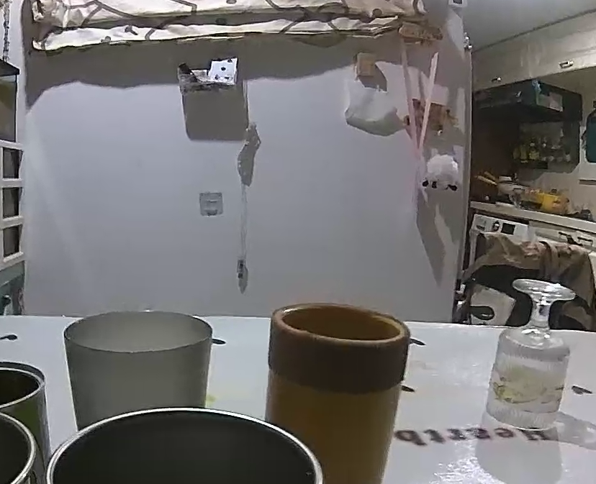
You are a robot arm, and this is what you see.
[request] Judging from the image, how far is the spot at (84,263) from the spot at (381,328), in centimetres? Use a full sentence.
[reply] The direct distance between the spot at (84,263) and the spot at (381,328) works out to 113.7 centimetres.
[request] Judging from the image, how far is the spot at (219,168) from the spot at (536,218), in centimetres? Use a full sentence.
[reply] The direct distance between the spot at (219,168) and the spot at (536,218) works out to 210.1 centimetres.
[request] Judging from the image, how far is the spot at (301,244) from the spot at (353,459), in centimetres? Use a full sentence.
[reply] The direct distance between the spot at (301,244) and the spot at (353,459) works out to 111.2 centimetres.
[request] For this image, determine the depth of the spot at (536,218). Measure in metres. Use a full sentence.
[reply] Along the camera's viewing axis, the spot at (536,218) is 2.781 metres out.
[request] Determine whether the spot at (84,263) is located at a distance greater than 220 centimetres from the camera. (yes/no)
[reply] no
